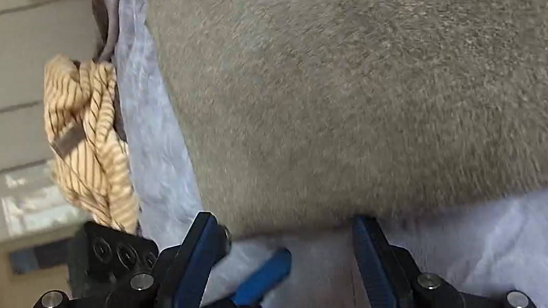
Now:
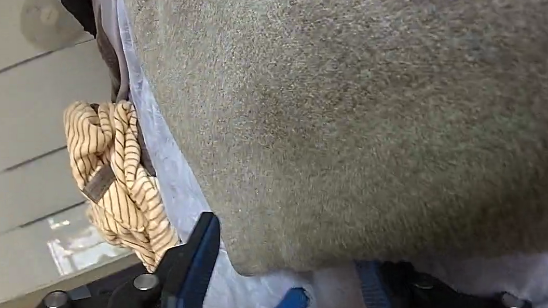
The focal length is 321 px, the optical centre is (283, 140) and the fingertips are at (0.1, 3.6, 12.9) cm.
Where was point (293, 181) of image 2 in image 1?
[298, 137]
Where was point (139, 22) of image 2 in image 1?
out of view
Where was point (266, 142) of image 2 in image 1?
[273, 101]
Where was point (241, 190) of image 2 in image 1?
[232, 149]
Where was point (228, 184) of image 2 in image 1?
[219, 144]
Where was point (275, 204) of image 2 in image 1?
[269, 163]
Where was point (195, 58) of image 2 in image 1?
[215, 19]
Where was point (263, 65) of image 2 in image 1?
[294, 29]
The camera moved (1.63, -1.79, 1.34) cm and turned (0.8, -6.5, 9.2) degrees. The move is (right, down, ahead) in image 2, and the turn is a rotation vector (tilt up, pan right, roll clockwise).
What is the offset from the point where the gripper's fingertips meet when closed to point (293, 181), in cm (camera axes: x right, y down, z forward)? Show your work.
Same point in image 1: (298, 137)
Lens distortion: small
Corrected for the turn = (298, 137) rotated by (-0.8, 6.5, -9.2) degrees = (334, 136)
Parallax in y = 136 - 181 = -45 px
Pixels from centre = 136 - 140 = -4 px
Depth = (focal length · move down - pixels from centre · move ahead) / parallax = (321 · (-1.79) - (-4) · 1.34) / (-45) = (-574.59 - (-5.36)) / (-45) = -569.23 / (-45) = 12.6 cm
Right of the camera = (x - centre x) · depth / focal length = (293 - 283) · 12.6 / 321 = 0.4 cm
Down from the camera = (y - centre y) · depth / focal length = (181 - 140) · 12.6 / 321 = 1.6 cm
From the fingertips = (right, down, depth) - fingertips = (0.4, 1.6, 12.6) - (0.1, 3.6, 12.9) = (0.3, -2.0, -0.3) cm
Between the fingers? no
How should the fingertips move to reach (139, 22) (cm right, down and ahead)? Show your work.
Same point in image 1: out of view, so can't triangulate
Estimated depth ≈ 20.6 cm
Right of the camera ≈ -10.6 cm
Down from the camera ≈ -8.6 cm
From the fingertips = (right, down, depth) - fingertips = (-10.6, -8.6, 20.6) - (0.1, 3.6, 12.9) = (-10.7, -12.2, 7.7) cm
Between the fingers? no
